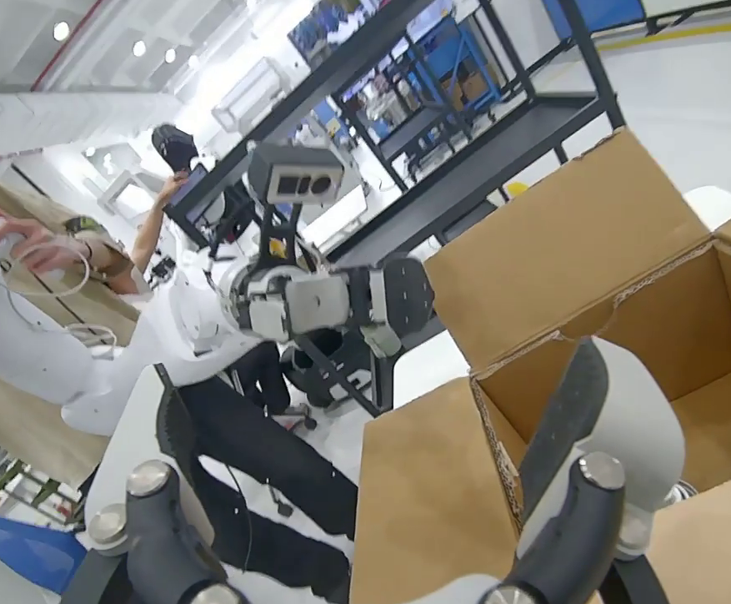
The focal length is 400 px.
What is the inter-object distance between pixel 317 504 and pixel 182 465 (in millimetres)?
1054

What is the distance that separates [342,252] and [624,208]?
0.685m

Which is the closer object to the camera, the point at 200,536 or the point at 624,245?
the point at 200,536

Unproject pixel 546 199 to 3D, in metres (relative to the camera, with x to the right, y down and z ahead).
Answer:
(0.170, -0.096, 0.378)

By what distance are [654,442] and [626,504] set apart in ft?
0.044

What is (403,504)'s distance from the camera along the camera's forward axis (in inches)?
12.09

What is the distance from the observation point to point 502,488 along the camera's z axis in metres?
0.266

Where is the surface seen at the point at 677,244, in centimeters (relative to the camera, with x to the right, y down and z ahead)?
(26.2, -4.9, 32.3)

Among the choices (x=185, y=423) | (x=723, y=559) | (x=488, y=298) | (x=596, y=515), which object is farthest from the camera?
(x=488, y=298)

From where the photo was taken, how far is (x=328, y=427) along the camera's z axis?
1608 millimetres

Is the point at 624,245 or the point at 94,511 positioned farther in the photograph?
the point at 624,245

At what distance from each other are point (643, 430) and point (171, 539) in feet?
0.288

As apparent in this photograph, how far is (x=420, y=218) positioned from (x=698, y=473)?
599 millimetres

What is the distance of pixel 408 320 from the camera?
0.301 m

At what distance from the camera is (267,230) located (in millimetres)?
335

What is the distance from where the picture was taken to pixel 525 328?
1.196ft

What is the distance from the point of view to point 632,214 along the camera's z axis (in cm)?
34.4

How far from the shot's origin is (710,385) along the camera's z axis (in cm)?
36.2

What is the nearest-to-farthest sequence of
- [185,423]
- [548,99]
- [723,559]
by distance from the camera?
[185,423] < [723,559] < [548,99]

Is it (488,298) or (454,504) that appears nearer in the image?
(454,504)

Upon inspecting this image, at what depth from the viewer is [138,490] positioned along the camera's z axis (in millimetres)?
76

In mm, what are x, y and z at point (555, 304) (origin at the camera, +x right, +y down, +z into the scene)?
(170, 3, 357)
